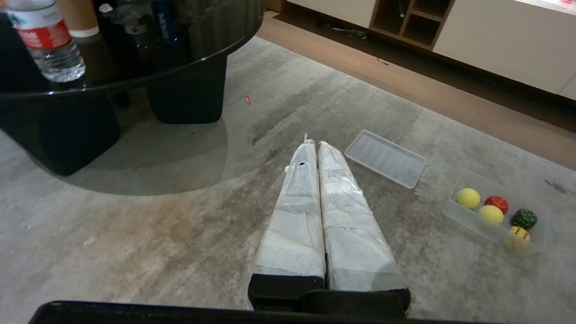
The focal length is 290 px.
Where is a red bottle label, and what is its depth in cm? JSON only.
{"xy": [38, 25], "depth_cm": 44.6}
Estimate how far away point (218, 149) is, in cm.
104.1
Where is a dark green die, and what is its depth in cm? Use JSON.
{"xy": [524, 218], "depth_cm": 88.5}
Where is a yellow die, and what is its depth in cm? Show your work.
Position in the image: (519, 236)
Endpoints: (513, 249), (523, 228)
Size in the image = √((523 − 513)² + (249 − 228)²) = 23 px
Real size ≈ 6.7 cm
Distance = focal length × real size / size in the image = 290 × 6.7 / 23 = 84.5 cm
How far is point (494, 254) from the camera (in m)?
0.85
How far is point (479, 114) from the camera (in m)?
1.35
